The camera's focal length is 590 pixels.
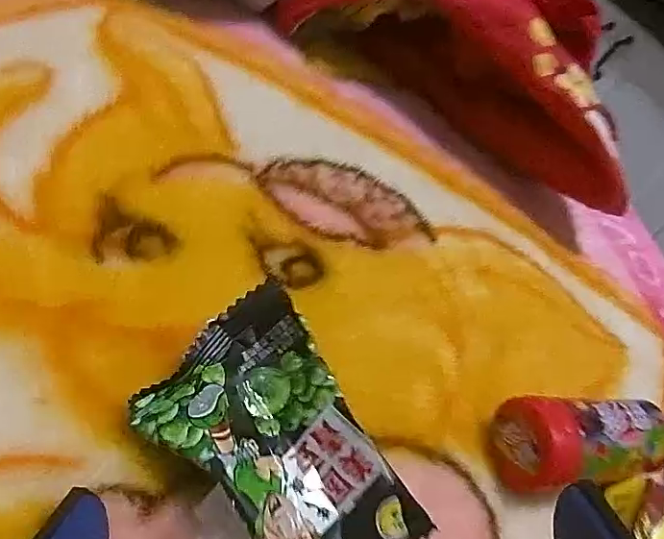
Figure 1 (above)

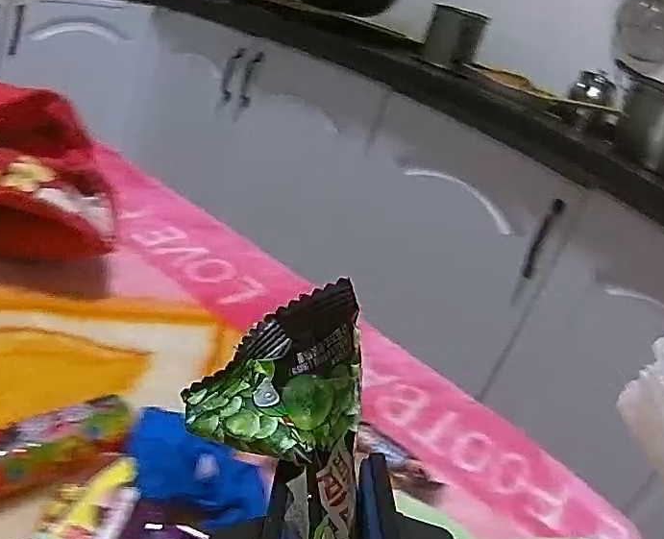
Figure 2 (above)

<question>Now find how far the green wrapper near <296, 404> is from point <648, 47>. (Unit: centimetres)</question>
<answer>~137.1 centimeters</answer>
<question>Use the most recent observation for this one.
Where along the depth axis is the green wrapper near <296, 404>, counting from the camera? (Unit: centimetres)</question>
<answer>~11.5 centimeters</answer>
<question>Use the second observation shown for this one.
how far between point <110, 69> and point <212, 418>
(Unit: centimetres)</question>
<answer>~154.8 centimeters</answer>
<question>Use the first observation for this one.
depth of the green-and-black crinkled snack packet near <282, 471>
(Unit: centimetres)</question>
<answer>~12.9 centimeters</answer>
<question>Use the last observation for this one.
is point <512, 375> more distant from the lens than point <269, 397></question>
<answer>Yep</answer>
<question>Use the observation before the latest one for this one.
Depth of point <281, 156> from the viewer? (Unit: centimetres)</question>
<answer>~23.8 centimeters</answer>
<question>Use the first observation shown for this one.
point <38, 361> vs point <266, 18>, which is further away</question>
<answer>Point <266, 18></answer>
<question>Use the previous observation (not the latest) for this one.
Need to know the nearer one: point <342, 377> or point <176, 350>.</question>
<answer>Point <176, 350></answer>
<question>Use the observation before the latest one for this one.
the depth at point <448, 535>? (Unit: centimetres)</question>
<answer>~15.9 centimeters</answer>
